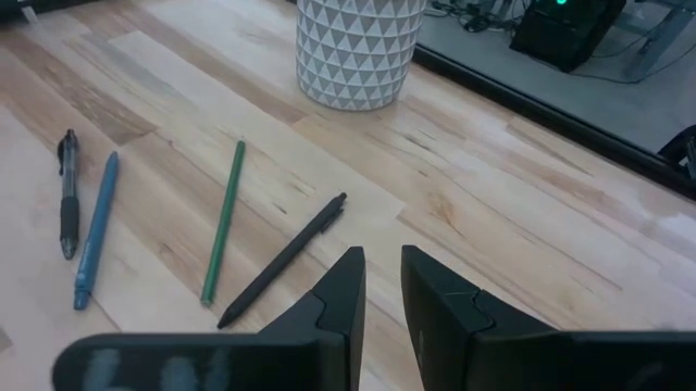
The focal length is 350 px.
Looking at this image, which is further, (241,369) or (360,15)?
(360,15)

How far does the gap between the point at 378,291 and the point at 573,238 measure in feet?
0.64

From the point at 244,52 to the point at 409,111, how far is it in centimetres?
22.9

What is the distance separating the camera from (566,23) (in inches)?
92.41

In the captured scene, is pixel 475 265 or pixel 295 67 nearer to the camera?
pixel 475 265

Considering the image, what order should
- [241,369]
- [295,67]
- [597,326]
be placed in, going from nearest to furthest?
1. [241,369]
2. [597,326]
3. [295,67]

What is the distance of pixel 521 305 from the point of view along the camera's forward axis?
0.27 metres

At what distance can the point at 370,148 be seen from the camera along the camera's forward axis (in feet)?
1.21

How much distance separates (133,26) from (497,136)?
490mm

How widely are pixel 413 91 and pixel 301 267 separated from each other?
0.29m

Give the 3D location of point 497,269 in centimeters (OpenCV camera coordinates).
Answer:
(12.2, 6.1, 28.9)

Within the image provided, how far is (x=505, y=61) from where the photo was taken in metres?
2.47

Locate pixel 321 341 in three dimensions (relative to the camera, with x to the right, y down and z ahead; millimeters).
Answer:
(-3, 15, 35)

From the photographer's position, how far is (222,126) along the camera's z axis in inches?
14.19

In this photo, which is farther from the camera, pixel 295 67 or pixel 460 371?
pixel 295 67

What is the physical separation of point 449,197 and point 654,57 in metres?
3.13

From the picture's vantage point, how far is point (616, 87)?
2.40 metres

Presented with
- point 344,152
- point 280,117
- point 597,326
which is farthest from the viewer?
point 280,117

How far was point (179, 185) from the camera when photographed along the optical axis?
30.4 centimetres

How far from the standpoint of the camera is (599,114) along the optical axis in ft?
7.02

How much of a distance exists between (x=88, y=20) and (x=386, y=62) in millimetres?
409

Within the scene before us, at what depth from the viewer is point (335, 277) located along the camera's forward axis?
81mm

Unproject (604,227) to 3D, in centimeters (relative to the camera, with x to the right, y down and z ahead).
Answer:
(24.3, 3.0, 33.4)

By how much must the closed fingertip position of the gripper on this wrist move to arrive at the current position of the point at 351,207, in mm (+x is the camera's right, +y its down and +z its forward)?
(-8, -8, 203)

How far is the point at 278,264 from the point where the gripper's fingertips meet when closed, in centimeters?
16.7

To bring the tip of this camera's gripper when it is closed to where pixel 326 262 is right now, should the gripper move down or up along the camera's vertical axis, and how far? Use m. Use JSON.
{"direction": "down", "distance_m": 0.033}

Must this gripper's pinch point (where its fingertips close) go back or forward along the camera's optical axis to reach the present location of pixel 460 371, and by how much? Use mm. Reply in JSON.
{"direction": "back", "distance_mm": 46}
